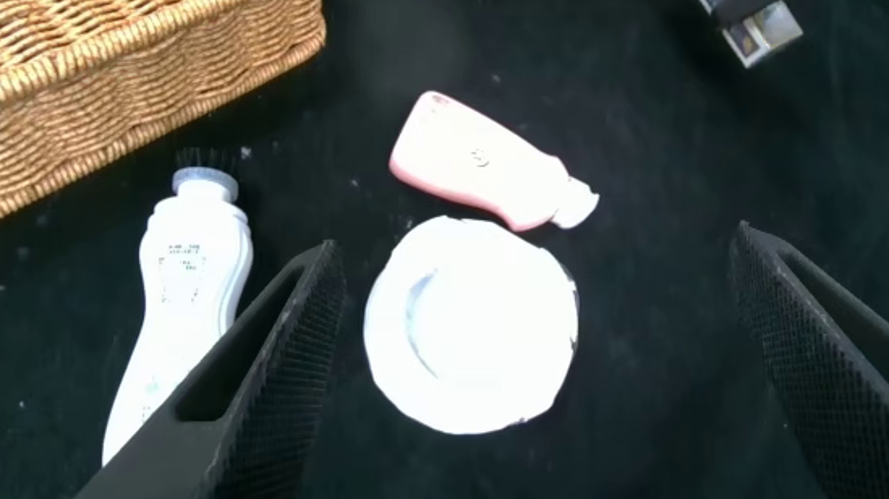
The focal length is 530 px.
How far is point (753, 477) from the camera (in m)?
0.293
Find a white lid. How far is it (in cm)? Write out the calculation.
Location: (472, 344)
Endpoints: (375, 282), (564, 376)
Size in the image = sqrt((564 - 375)**2 + (376 - 282)**2) = 211 px
Physical size ~ 9.8 cm
Distance = focal length * physical size / size in the image = 530 * 9.8 / 211 = 24.6 cm
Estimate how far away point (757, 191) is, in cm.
37.3
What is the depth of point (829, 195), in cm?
39.6
